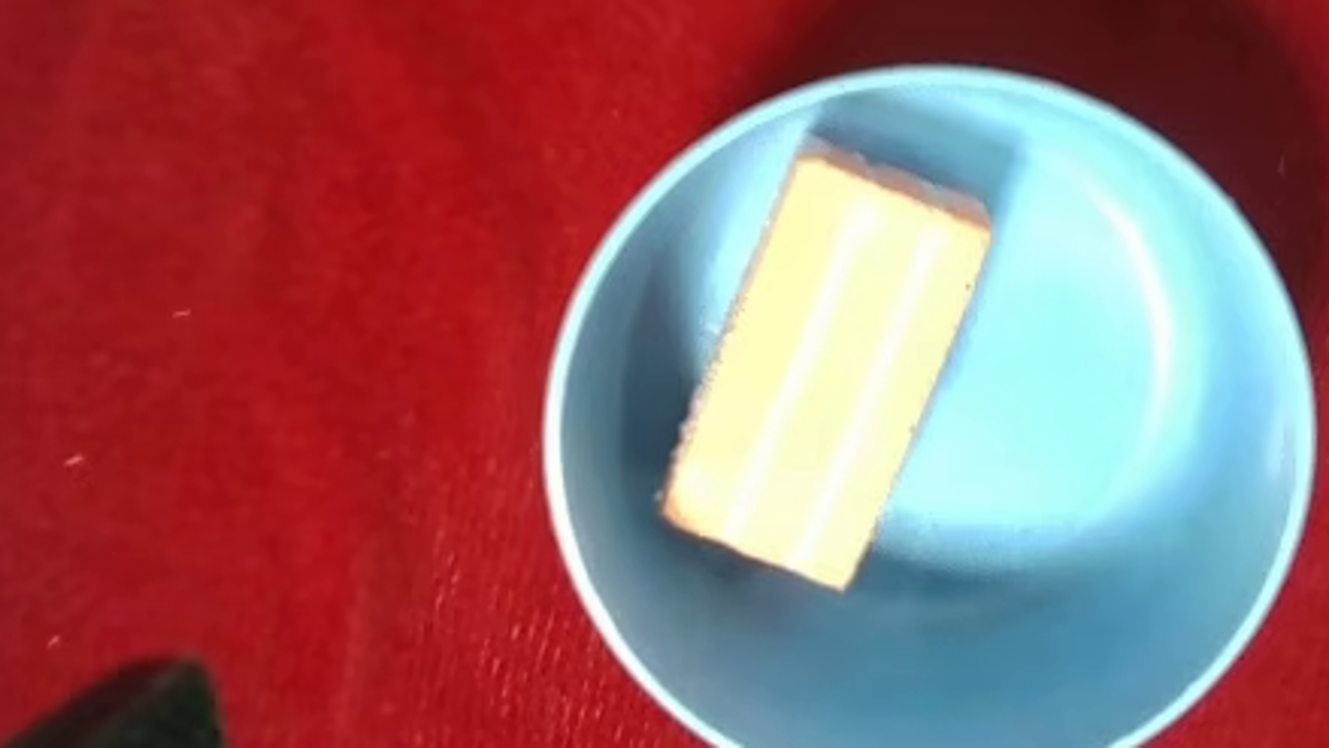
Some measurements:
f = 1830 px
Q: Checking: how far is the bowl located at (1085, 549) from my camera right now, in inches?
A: around 13.0 inches
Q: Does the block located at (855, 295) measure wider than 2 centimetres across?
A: yes
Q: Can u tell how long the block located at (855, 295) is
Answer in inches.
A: around 2.6 inches
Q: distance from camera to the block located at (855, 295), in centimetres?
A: around 29.2 centimetres
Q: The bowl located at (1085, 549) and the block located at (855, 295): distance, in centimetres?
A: around 7.2 centimetres
